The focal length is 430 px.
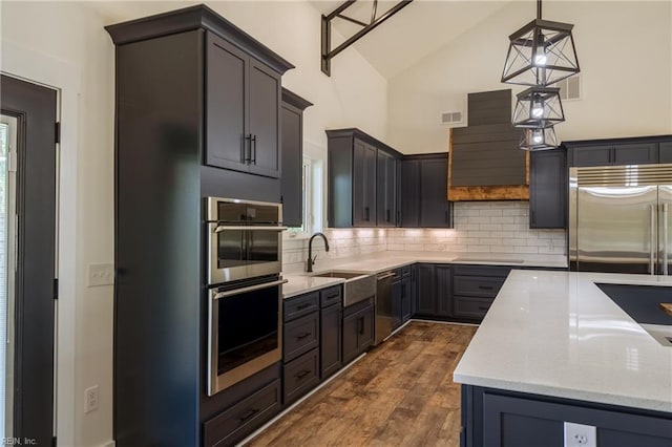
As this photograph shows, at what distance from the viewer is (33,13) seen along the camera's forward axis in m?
2.04

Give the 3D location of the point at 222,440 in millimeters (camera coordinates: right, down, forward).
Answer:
(-635, 1208, 2410)

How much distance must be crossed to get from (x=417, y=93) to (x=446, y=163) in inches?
49.9

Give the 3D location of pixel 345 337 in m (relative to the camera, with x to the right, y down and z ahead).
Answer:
(0.09, 1.03, 3.92)

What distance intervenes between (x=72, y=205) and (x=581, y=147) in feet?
17.8

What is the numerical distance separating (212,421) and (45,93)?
6.15 feet

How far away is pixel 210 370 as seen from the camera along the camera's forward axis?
229 centimetres

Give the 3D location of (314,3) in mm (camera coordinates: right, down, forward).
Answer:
(-231, -2365, 4648)

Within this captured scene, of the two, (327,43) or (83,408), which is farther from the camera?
(327,43)

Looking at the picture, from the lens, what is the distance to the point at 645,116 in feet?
18.3

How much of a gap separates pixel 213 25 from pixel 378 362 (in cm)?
328

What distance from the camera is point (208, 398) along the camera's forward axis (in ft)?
7.59

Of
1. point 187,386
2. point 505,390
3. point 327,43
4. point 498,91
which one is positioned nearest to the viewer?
point 505,390

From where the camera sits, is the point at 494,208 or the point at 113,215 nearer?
the point at 113,215

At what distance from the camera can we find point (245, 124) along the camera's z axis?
260 cm

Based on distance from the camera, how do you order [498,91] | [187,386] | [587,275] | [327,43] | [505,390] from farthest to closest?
[498,91] → [327,43] → [587,275] → [187,386] → [505,390]

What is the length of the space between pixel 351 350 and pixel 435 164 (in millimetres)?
3371

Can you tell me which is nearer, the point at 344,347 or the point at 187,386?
the point at 187,386

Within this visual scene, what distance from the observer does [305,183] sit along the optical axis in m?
4.74

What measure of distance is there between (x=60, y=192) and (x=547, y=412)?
7.60 ft

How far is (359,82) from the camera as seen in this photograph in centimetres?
590

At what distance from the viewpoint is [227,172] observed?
8.07 ft

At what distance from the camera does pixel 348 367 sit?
4047 mm
